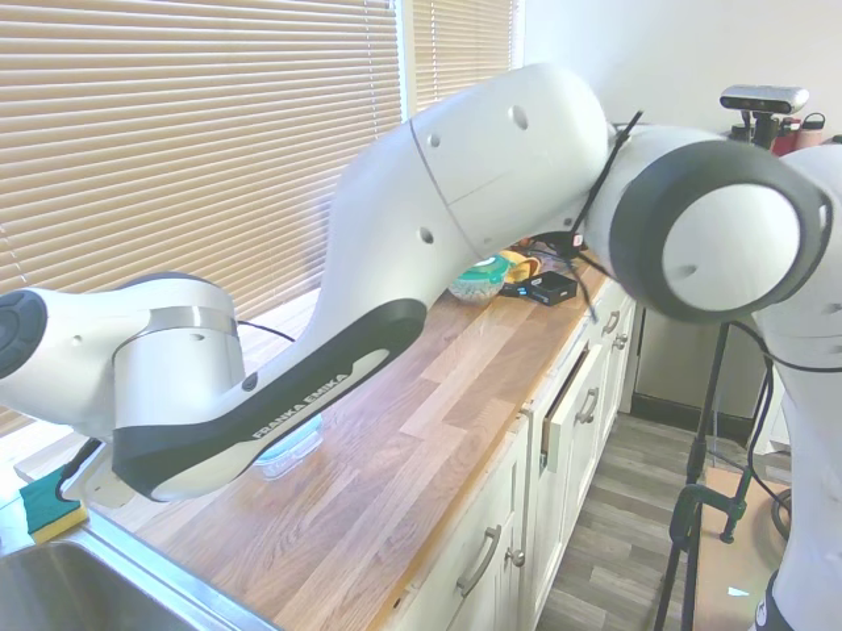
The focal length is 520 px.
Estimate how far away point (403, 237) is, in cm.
31.7
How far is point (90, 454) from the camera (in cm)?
48.3
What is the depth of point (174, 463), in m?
0.35
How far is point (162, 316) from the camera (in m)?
0.39
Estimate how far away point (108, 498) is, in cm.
51.8
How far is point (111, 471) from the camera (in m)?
0.50
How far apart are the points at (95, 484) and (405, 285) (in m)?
0.38
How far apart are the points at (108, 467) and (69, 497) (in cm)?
4.4
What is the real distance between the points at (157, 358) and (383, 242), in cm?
19.4
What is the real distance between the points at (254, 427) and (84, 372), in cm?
14.4
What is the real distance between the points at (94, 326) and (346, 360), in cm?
19.2
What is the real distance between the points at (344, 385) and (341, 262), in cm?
8.6
